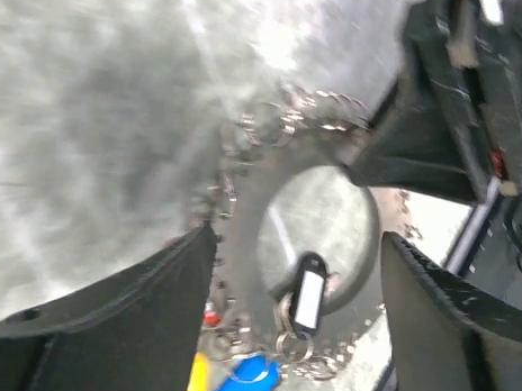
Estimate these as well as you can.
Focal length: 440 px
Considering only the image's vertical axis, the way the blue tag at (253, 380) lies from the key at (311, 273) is down.
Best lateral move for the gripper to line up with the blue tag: left.
